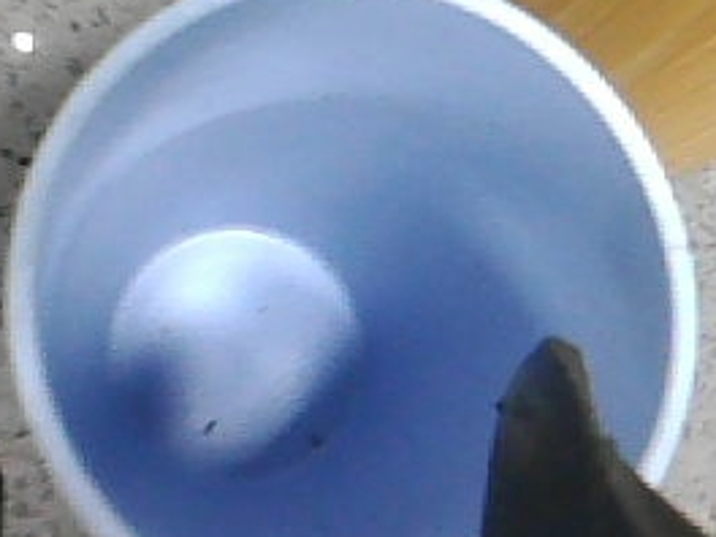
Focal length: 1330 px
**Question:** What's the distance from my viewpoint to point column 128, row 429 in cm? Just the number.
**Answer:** 24.4

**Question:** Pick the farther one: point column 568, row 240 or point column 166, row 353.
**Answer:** point column 166, row 353

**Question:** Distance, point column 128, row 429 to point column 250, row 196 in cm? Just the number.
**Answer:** 4.9

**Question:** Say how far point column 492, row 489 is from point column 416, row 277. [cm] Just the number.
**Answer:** 10.2

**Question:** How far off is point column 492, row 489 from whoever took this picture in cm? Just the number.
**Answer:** 12.7

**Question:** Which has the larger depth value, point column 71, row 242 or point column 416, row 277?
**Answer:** point column 416, row 277

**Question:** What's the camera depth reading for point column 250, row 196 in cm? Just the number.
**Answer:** 24.0

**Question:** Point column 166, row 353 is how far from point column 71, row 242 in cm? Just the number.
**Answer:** 7.2

